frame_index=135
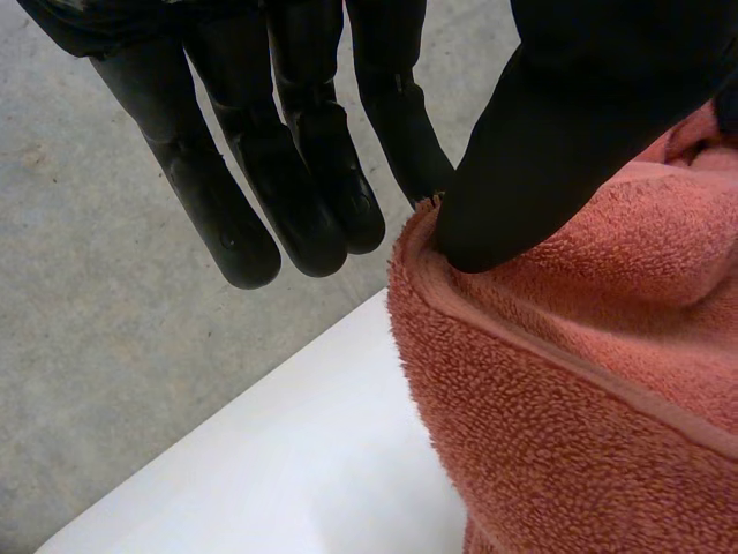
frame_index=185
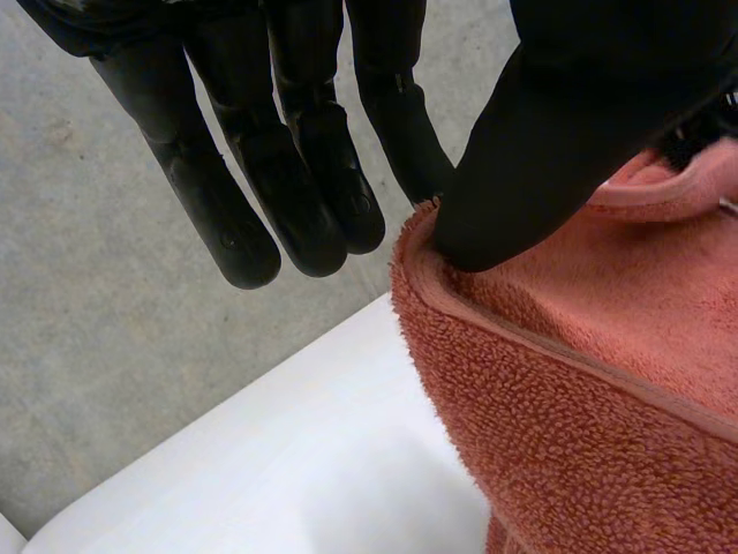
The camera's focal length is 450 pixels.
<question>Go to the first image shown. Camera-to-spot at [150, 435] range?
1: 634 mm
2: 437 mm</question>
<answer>1: 634 mm</answer>
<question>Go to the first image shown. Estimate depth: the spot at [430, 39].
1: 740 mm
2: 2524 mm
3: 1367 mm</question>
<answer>1: 740 mm</answer>
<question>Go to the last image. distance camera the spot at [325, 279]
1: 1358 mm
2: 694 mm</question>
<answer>2: 694 mm</answer>
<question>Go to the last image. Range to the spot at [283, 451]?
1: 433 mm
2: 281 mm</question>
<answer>1: 433 mm</answer>
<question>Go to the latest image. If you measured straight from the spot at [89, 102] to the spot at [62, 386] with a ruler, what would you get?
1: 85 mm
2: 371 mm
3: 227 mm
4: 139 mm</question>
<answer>2: 371 mm</answer>
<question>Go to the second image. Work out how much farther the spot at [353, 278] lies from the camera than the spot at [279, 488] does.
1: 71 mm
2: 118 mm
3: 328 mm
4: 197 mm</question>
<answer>3: 328 mm</answer>
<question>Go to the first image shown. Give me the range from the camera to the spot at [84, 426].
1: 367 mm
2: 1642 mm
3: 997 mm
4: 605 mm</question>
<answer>4: 605 mm</answer>
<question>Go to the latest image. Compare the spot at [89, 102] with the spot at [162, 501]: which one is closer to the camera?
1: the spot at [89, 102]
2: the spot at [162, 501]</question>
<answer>2: the spot at [162, 501]</answer>
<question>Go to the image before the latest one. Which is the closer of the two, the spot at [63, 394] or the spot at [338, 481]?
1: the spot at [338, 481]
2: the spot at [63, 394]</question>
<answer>1: the spot at [338, 481]</answer>
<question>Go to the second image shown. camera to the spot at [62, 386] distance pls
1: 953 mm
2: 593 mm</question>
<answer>2: 593 mm</answer>
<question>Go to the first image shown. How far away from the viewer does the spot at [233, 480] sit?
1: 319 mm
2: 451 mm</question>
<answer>2: 451 mm</answer>
